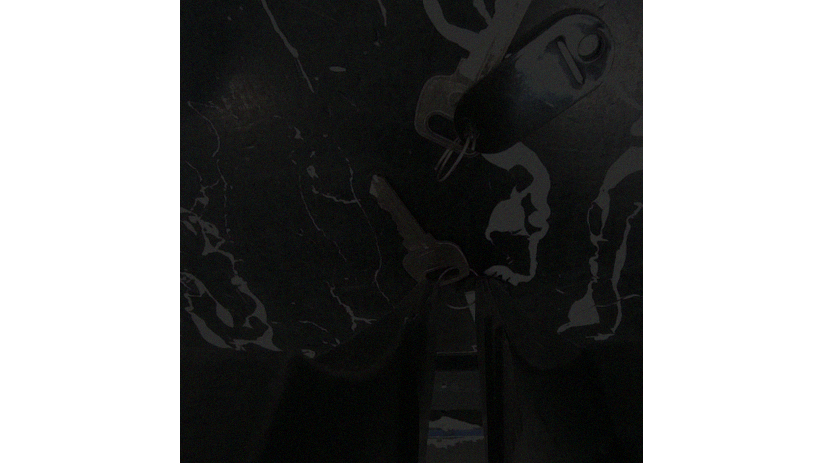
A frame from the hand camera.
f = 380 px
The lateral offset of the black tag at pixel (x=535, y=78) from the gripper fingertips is 2.8 cm right.
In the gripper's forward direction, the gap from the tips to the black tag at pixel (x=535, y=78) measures 1.8 cm.
